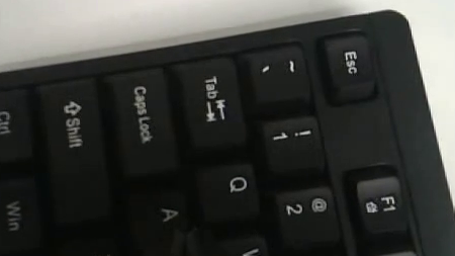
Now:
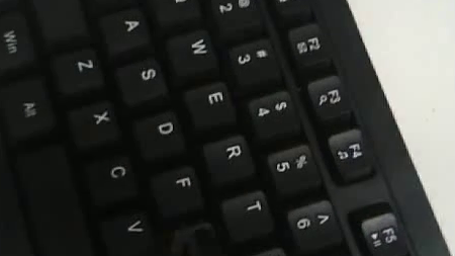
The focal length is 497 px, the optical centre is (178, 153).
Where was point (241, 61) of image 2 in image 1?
out of view
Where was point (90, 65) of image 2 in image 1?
out of view
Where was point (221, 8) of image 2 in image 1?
[290, 211]
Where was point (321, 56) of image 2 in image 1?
out of view
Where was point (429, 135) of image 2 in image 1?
out of view
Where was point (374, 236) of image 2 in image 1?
out of view
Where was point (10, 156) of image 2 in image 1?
out of view
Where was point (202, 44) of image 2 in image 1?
out of view
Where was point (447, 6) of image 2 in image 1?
out of view
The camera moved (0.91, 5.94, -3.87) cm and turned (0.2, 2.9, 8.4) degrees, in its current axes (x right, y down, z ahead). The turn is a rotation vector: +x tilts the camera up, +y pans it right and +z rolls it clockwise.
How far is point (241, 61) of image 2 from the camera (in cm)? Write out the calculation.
Match in image 1: out of view, so can't triangulate
Depth ≈ 16.3 cm
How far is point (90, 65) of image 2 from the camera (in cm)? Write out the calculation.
Match in image 1: out of view, so can't triangulate
Depth ≈ 16.3 cm
